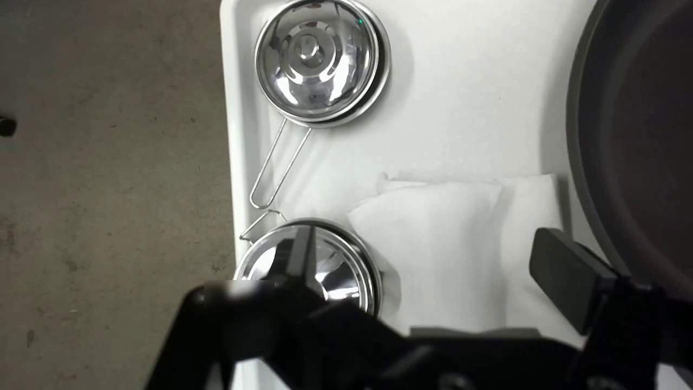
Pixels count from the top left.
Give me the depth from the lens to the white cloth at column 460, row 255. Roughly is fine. 29 cm or so.
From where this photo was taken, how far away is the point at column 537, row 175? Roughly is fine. 28 cm.
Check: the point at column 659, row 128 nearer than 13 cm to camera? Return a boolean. false
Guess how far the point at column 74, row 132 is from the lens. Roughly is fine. It's roughly 132 cm from the lens.
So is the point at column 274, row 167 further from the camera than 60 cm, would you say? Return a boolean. false
